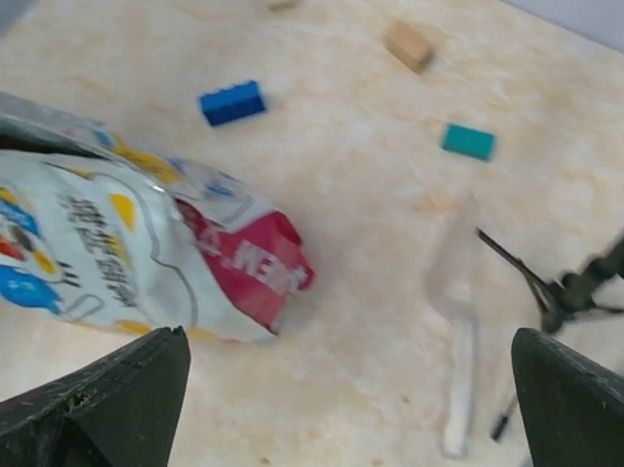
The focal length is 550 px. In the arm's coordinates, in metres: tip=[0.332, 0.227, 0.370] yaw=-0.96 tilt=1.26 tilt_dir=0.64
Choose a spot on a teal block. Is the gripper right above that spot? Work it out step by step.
Teal block: pixel (466, 140)
Where the gripper would land: (388, 436)
Gap right in the image ≈ 0.083 m
Gap up in the image ≈ 0.277 m
Image right, in the arm's axes = (cos(yaw), sin(yaw)) = (cos(-0.96), sin(-0.96)) = (0.574, -0.819)
Image up, in the arm's axes = (-sin(yaw), cos(yaw)) = (0.819, 0.574)
Move = gap right × image right + gap up × image up = 0.083 × (0.574, -0.819) + 0.277 × (0.819, 0.574) = (0.275, 0.091) m
Goal = tip + move = (0.332, 0.227) + (0.275, 0.091) = (0.607, 0.318) m
Distance to move = √(0.275² + 0.091²) = 0.290 m
Lined up (within 0.02 m)? 0.290 ≥ 0.02, so no
